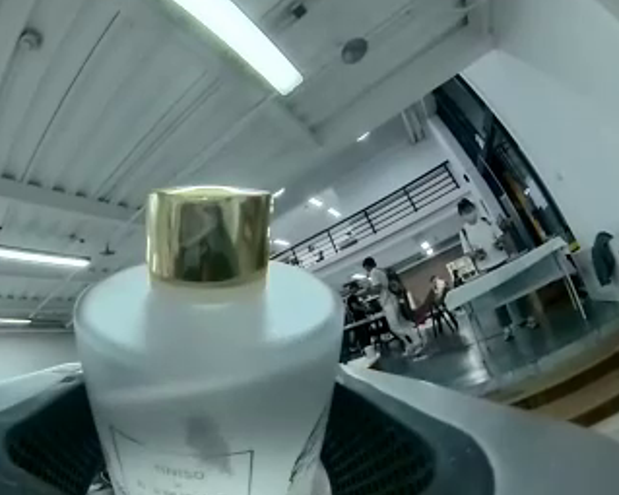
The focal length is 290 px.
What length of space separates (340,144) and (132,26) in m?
2.201

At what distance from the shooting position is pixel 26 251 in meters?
2.210

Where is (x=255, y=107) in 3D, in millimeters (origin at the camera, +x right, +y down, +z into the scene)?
(-378, -1089, 2110)

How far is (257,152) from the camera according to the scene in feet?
9.569

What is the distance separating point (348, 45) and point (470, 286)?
96.80 inches

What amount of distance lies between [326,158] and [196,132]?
1424mm

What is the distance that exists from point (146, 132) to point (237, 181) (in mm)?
1342

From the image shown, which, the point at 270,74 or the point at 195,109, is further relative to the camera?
the point at 195,109

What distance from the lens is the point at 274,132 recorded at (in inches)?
108.01

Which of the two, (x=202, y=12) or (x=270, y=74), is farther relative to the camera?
(x=270, y=74)

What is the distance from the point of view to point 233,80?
72.15 inches

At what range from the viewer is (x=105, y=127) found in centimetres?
176.3

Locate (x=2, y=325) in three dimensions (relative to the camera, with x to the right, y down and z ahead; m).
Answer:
(-5.749, 1.743, 3.594)

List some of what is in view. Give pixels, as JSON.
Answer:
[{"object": "container", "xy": [204, 393]}]

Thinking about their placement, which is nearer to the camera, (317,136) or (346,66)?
(346,66)

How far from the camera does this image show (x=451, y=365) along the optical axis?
3282 millimetres

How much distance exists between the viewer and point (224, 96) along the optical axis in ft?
6.758

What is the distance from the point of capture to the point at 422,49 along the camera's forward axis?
8.177ft
